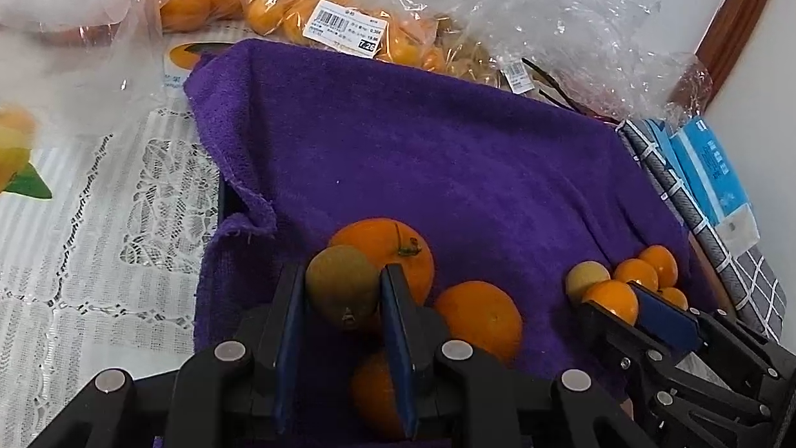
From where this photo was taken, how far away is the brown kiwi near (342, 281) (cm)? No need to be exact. 11
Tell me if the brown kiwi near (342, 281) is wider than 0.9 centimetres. Yes
